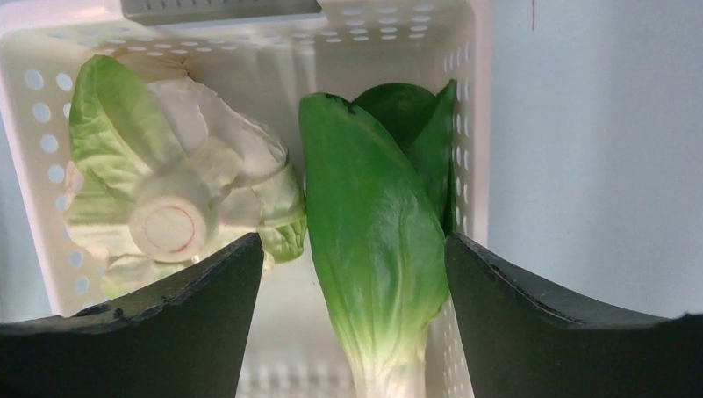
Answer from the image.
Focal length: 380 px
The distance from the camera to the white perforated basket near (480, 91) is fifteen centimetres.
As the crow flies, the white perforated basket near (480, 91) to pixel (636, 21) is fourteen centimetres.
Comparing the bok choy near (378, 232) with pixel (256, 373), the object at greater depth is pixel (256, 373).
